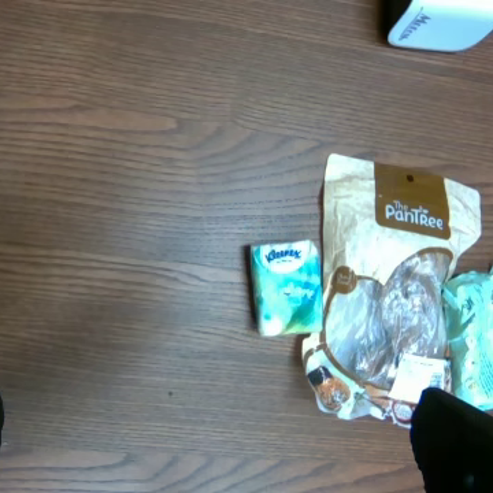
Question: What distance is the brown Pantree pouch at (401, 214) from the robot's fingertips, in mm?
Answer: The fingertips are 340 mm from the brown Pantree pouch at (401, 214).

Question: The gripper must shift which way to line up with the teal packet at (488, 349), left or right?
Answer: Hmm, right.

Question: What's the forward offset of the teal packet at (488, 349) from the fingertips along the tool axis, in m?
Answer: About 0.242 m.

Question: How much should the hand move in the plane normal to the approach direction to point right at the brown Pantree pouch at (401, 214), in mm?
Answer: The in-plane displacement from the gripper axis to the brown Pantree pouch at (401, 214) amounts to 172 mm right and 70 mm down.

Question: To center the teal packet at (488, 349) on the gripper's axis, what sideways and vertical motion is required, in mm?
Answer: In the gripper frame, pointing the fingers straight at the teal packet at (488, 349) calls for a shift of 254 mm right and 182 mm down.

